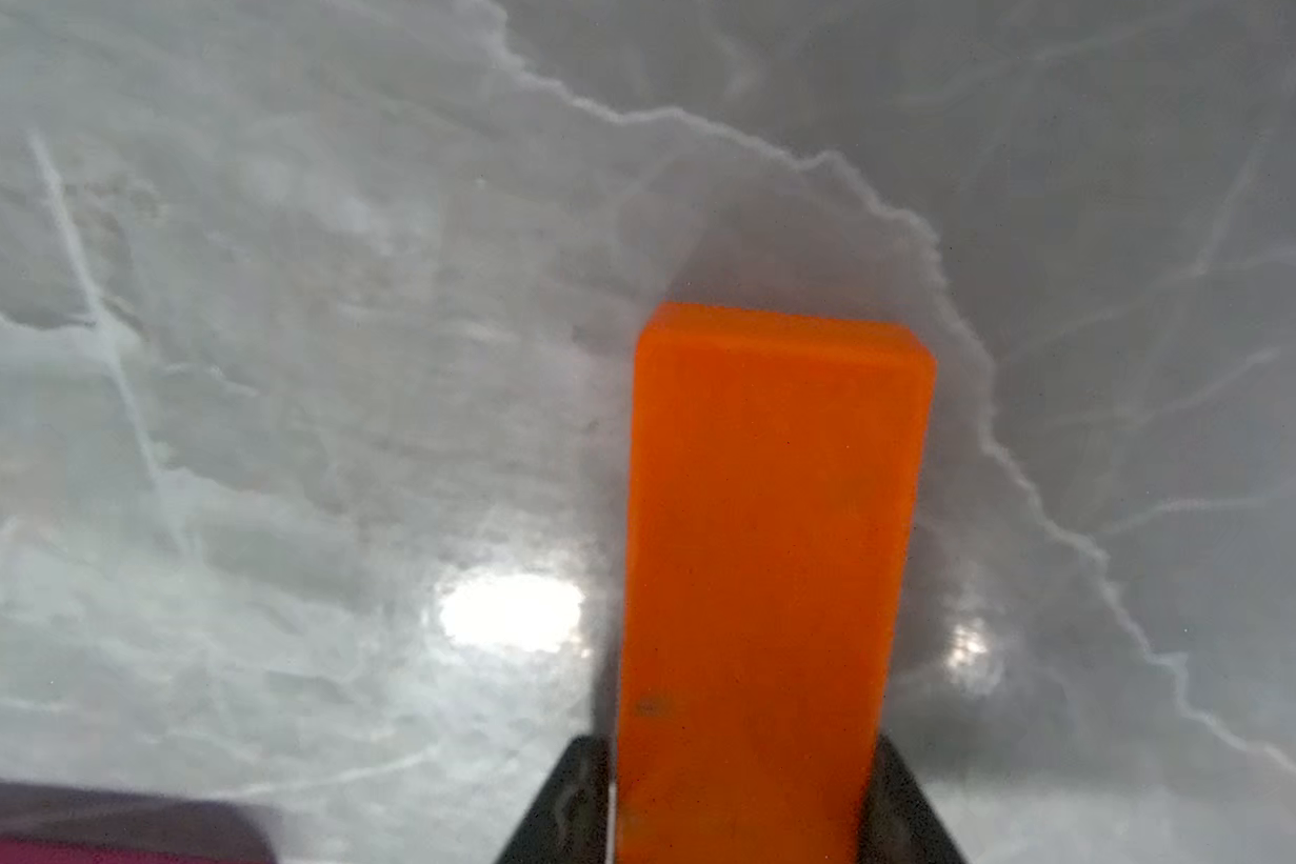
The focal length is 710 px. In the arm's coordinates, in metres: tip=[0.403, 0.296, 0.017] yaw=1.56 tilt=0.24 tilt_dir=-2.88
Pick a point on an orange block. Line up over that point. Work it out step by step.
Orange block: pixel (768, 543)
Going straight down, the gripper lands at: (699, 780)
Offset right in the picture ≈ 0.008 m
Offset up in the picture ≈ 0.038 m
Picture right, in the arm's axes = (cos(yaw), sin(yaw)) = (cos(1.56), sin(1.56)) = (0.011, 1.000)
Picture up, in the arm's axes = (-sin(yaw), cos(yaw)) = (-1.000, 0.011)
Move = offset right · picture right + offset up · picture up = 0.008 · (0.011, 1.000) + 0.038 · (-1.000, 0.011) = (-0.038, 0.008) m
New position = tip + move = (0.403, 0.296) + (-0.038, 0.008) = (0.365, 0.304) m
Distance to move = √((-0.038)² + 0.008²) = 0.039 m
Lined up to begin with (within 0.02 m)? 0.039 ≥ 0.02, so no
